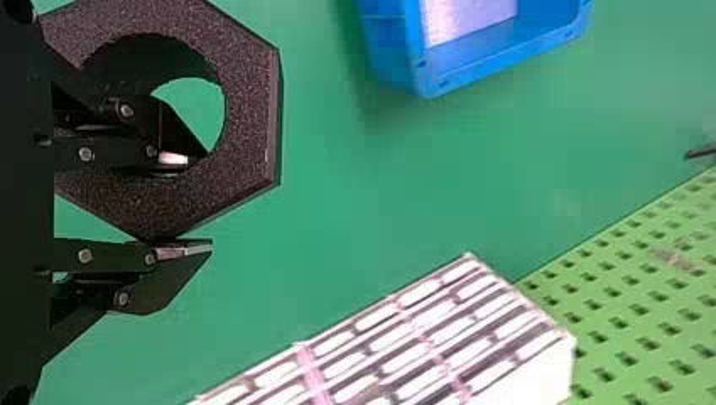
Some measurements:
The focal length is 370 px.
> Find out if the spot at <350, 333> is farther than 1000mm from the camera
Nope
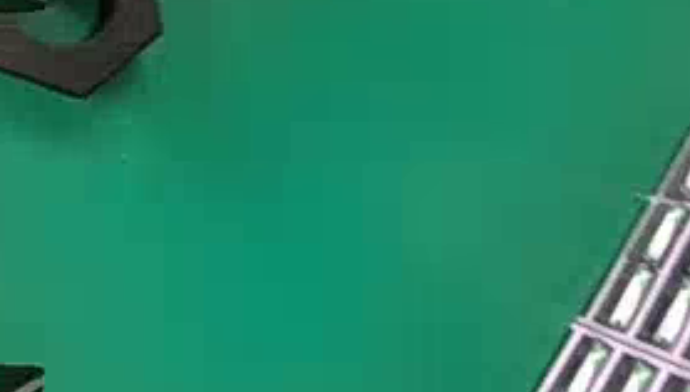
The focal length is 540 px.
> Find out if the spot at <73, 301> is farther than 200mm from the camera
Yep
